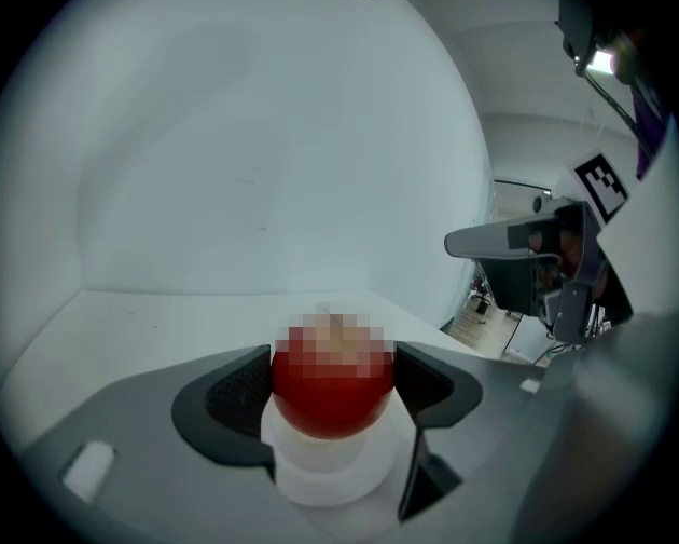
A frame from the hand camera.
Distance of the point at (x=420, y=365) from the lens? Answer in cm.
It's about 6.0 cm away.
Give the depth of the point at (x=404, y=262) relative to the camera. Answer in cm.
I'd say 68.7 cm.
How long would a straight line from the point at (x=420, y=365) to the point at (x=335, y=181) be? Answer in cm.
Roughly 41.9 cm in a straight line.
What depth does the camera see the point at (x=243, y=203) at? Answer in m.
Approximately 0.280 m.
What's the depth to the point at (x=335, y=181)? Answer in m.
Depth: 0.379 m.
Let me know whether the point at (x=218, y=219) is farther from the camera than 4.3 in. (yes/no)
Yes.
